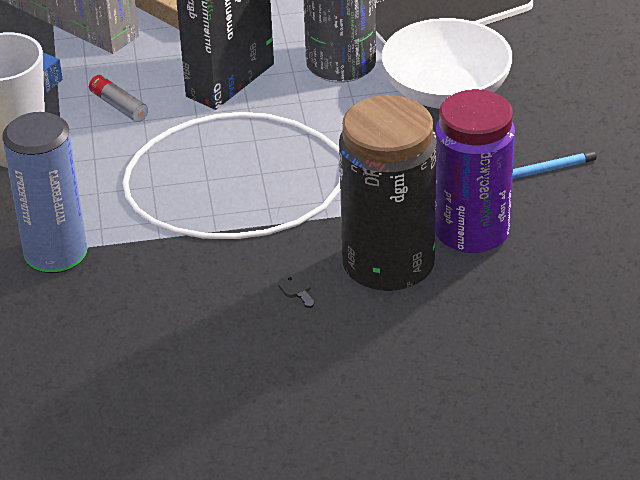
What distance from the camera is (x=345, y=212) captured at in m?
1.469

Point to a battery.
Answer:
(118, 98)

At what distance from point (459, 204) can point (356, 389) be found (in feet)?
0.599

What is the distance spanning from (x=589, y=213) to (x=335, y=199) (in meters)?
0.217

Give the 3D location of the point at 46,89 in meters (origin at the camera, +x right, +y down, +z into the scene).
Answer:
(-0.254, -0.140, 1.717)

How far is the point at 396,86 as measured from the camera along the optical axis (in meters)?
1.665

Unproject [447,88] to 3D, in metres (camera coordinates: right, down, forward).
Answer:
(0.117, -0.139, 1.700)

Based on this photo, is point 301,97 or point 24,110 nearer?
point 24,110

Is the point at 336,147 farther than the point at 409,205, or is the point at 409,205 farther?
the point at 336,147

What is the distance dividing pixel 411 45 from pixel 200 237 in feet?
1.009

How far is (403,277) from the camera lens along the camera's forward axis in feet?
4.884

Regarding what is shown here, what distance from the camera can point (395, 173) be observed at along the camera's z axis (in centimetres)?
141.5

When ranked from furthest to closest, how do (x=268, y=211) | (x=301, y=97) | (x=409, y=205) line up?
(x=301, y=97)
(x=268, y=211)
(x=409, y=205)

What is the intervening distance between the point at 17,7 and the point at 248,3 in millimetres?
283

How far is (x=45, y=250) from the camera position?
4.955 feet

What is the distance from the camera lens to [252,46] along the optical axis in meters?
1.700

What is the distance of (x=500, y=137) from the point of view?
4.785 feet

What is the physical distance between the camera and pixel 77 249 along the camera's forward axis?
1.524 meters
